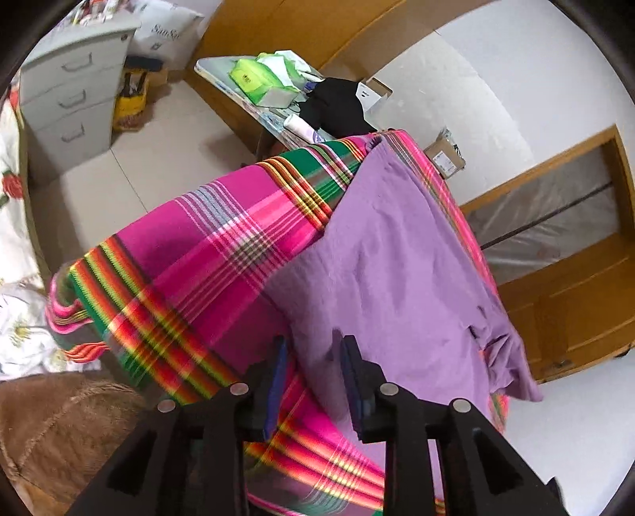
Q1. Between the surface at x=337, y=363 and the surface at x=502, y=241, which is at greater depth?
A1. the surface at x=502, y=241

Q2. Between the surface at x=319, y=376 and the surface at x=174, y=357, which is at greater depth?
A2. the surface at x=319, y=376

Q3. Between the surface at x=504, y=168 and the plaid bedspread at x=206, y=258, which is at greater depth?
A3. the surface at x=504, y=168

Q4. Between the surface at x=365, y=271 and the surface at x=174, y=441, which is at greater depth?
A4. the surface at x=365, y=271

Q5. distance the surface at x=319, y=376 and the plaid bedspread at x=206, y=258
A5. 88 millimeters

Q6. The surface at x=174, y=441 to the surface at x=365, y=271, how far?
A6. 159 millimeters

